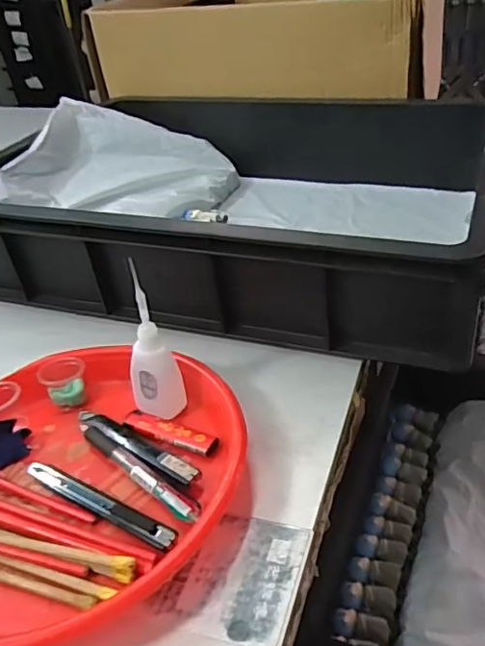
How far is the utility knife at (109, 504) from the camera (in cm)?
38.6
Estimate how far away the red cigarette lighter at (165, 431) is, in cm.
43.8
